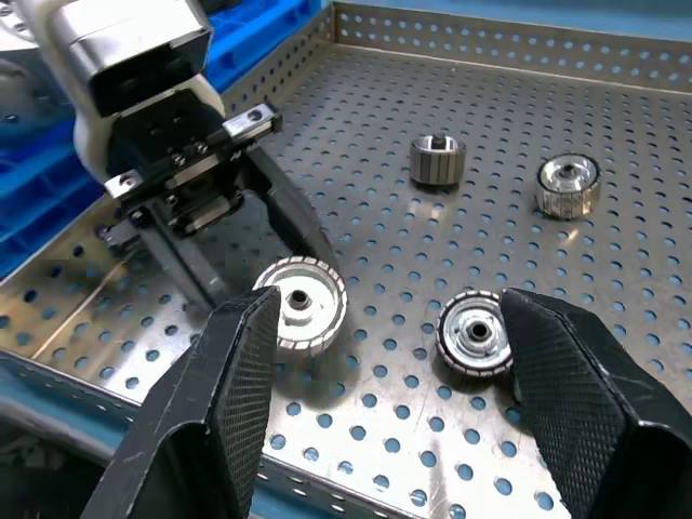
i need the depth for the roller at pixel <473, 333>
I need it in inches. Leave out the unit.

7.4

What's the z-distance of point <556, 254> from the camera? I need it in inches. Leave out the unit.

10.0

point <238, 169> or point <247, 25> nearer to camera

point <238, 169>

